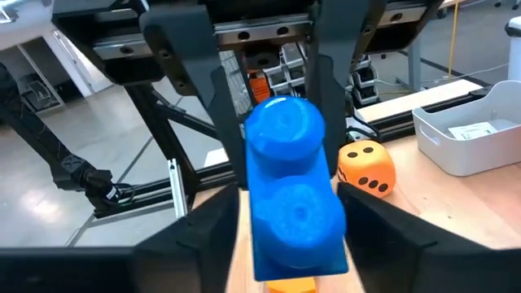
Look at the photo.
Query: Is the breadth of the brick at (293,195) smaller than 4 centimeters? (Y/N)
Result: Y
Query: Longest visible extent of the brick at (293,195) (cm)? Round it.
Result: 6
